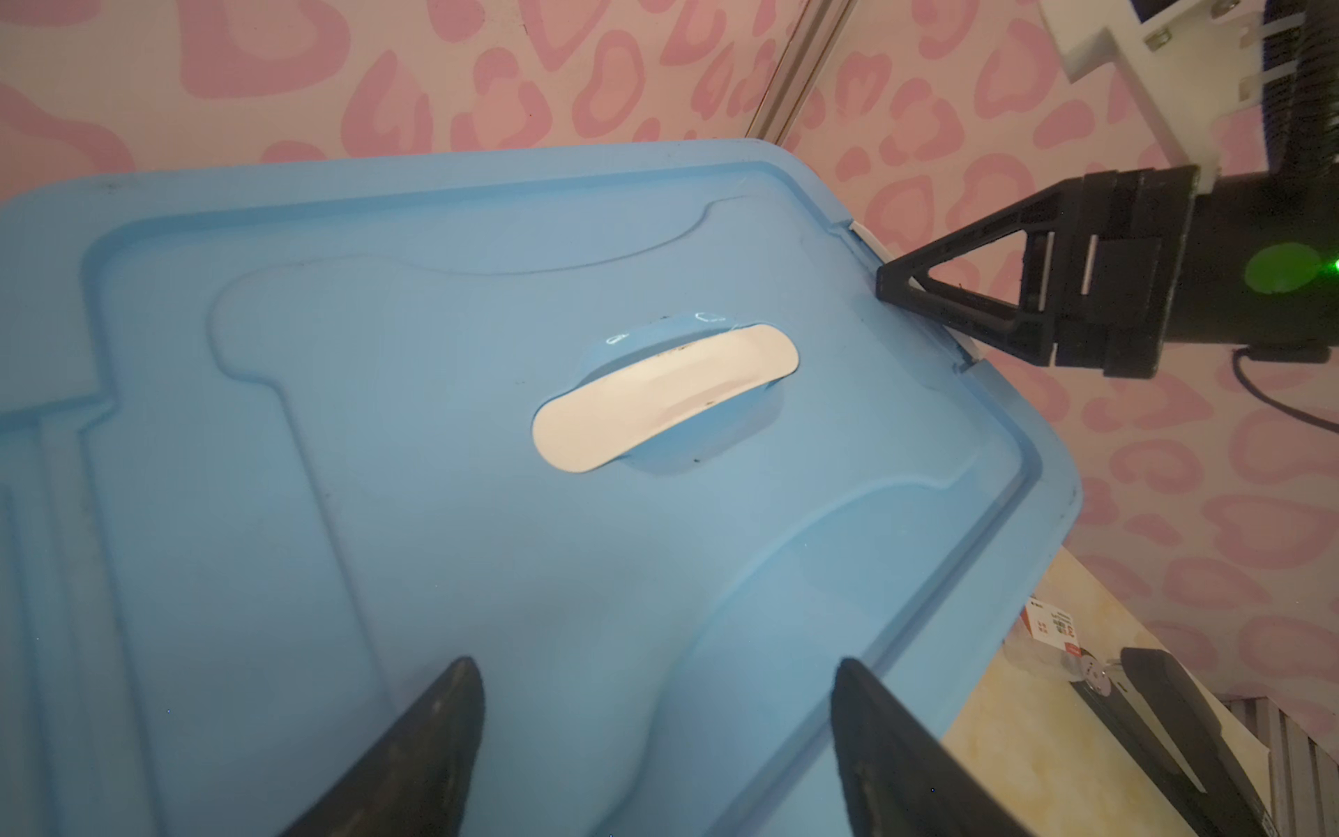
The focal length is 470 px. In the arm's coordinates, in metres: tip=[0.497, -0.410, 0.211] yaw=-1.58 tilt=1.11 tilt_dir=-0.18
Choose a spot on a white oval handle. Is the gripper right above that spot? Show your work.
White oval handle: pixel (667, 395)
Where the gripper would land: (624, 698)
Gap right in the picture ≈ 0.011 m
Gap up in the picture ≈ 0.081 m
Picture right, in the arm's axes = (cos(yaw), sin(yaw)) = (cos(-1.58), sin(-1.58)) = (-0.009, -1.000)
Picture up, in the arm's axes = (-sin(yaw), cos(yaw)) = (1.000, -0.009)
Move = gap right × picture right + gap up × picture up = 0.011 × (-0.009, -1.000) + 0.081 × (1.000, -0.009) = (0.081, -0.012) m
Target = tip + move = (0.497, -0.410) + (0.081, -0.012) = (0.578, -0.422) m
Length of the move = √(0.081² + (-0.012)²) = 0.082 m
Lined up (within 0.02 m)? 0.082 ≥ 0.02, so no
